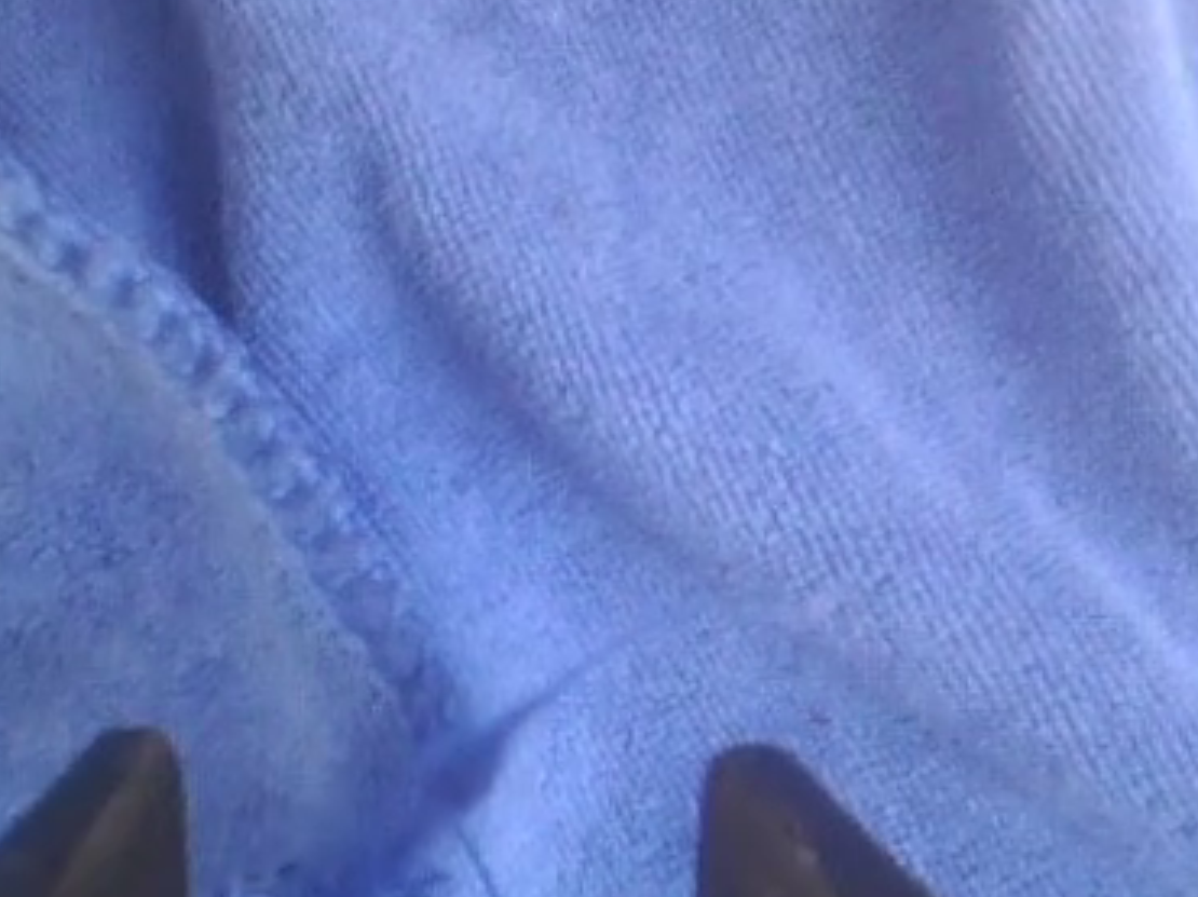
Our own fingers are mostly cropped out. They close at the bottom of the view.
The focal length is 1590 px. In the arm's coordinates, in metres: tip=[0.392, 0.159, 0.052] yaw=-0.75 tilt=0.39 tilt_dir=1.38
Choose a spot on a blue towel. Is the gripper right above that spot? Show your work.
Blue towel: pixel (325, 254)
Going straight down, the gripper lands at: (493, 779)
Offset right in the image ≈ -0.019 m
Offset up in the image ≈ 0.049 m
Image right, in the arm's axes = (cos(yaw), sin(yaw)) = (cos(-0.75), sin(-0.75)) = (0.732, -0.682)
Image up, in the arm's axes = (-sin(yaw), cos(yaw)) = (0.682, 0.732)
Move = offset right × image right + offset up × image up = -0.019 × (0.732, -0.682) + 0.049 × (0.682, 0.732) = (0.020, 0.049) m
New position = tip + move = (0.392, 0.159) + (0.020, 0.049) = (0.412, 0.208) m
Distance to move = √(0.020² + 0.049²) = 0.053 m
Lined up (within 0.02 m)? 0.053 ≥ 0.02, so no
